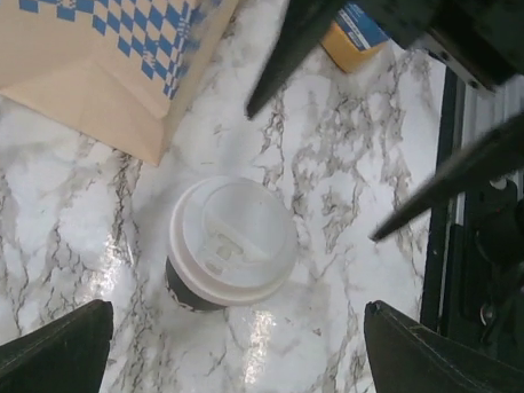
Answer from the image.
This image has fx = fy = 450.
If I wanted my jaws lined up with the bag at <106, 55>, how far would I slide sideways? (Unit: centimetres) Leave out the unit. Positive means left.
+10.5
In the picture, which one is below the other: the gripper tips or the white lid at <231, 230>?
the gripper tips
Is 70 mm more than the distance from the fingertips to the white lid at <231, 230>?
no
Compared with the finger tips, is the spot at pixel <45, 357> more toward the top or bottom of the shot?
bottom
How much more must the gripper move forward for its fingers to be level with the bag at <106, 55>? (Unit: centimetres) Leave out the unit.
24.7
